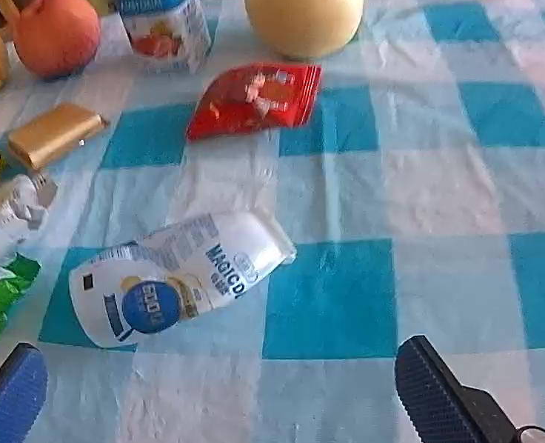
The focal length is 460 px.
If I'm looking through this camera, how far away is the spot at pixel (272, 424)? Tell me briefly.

Maybe 0.161 m.

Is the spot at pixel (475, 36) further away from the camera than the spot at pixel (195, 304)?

Yes

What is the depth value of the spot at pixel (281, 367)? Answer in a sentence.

That's 0.175 m.

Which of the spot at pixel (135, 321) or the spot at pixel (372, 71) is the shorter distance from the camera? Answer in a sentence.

The spot at pixel (135, 321) is the nearer one.

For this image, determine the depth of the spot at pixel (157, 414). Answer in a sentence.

Its depth is about 0.168 m.

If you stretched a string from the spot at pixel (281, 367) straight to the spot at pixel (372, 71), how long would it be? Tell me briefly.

0.197 m or so.

